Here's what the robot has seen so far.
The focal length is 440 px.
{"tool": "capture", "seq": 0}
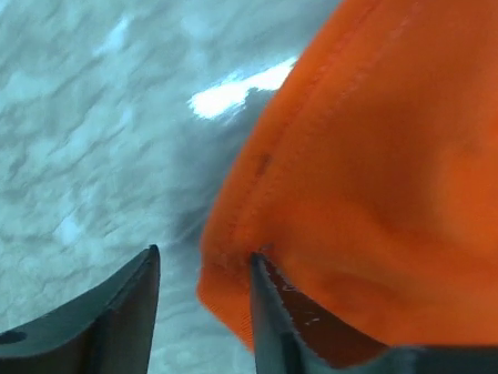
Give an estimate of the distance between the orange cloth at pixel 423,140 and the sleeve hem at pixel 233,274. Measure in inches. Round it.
3 in

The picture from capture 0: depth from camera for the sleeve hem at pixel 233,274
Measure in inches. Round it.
6 in

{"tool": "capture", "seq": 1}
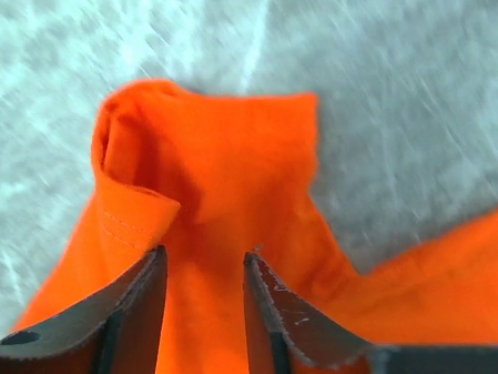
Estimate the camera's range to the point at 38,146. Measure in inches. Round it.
7 in

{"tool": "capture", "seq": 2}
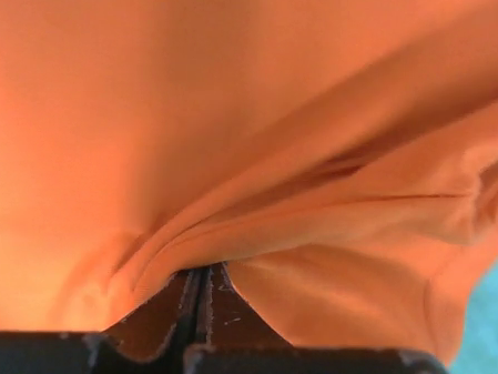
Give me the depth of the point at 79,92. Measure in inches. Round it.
4 in

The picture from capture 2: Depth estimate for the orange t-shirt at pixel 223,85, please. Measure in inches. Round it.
4 in

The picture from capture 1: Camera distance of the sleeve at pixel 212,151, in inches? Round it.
6 in

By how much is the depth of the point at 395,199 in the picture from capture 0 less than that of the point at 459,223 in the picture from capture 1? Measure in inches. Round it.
1 in

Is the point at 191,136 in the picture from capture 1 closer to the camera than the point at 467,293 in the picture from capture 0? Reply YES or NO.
NO

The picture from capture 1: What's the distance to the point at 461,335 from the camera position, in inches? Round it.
6 in

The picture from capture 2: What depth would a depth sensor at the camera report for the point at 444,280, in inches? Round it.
6 in

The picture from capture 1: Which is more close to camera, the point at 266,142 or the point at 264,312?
the point at 264,312

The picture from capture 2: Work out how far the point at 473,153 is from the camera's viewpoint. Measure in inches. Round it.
5 in

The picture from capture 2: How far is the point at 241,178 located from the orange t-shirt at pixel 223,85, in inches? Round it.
1 in

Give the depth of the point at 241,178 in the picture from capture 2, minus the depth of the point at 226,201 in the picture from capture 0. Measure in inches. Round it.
-1 in

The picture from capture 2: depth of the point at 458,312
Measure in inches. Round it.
7 in

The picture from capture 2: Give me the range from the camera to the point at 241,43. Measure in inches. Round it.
4 in

